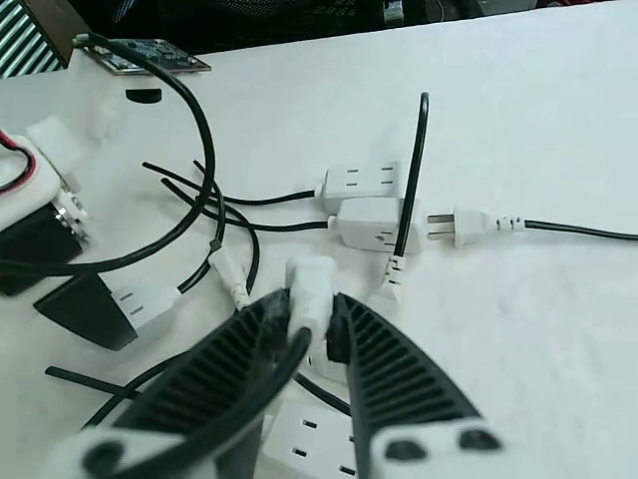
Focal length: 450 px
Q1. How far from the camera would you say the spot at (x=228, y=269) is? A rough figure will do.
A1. Looks like 27 cm.

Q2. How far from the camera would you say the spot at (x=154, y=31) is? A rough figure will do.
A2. Looks like 64 cm.

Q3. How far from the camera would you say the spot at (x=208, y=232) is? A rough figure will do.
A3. Looks like 30 cm.

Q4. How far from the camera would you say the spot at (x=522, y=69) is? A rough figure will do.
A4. Looks like 34 cm.

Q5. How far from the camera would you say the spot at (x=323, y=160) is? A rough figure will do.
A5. Looks like 32 cm.

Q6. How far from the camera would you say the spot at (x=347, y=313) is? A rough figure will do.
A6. Looks like 12 cm.

